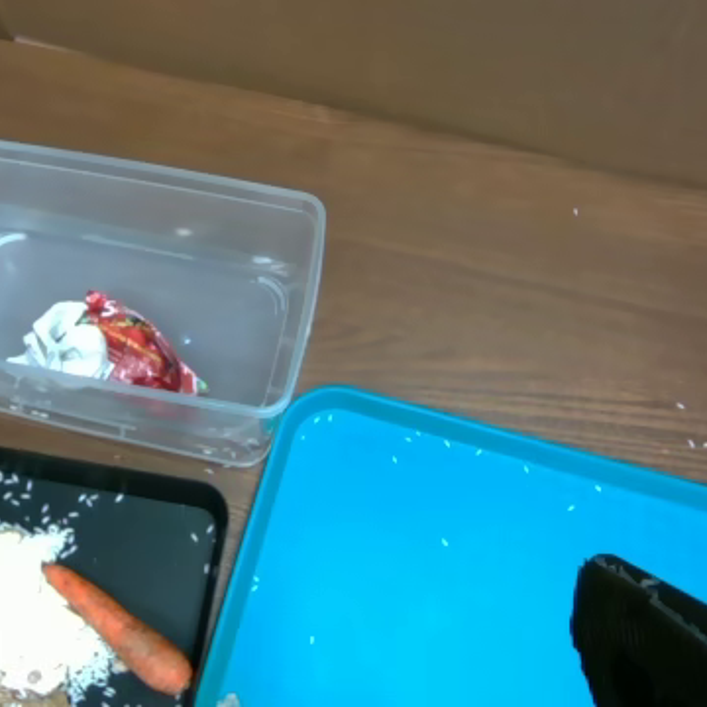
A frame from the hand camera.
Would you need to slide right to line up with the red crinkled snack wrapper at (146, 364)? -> no
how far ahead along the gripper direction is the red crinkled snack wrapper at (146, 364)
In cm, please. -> ~37.9 cm
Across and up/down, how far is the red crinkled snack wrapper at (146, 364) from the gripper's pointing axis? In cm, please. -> left 9.9 cm, down 15.6 cm
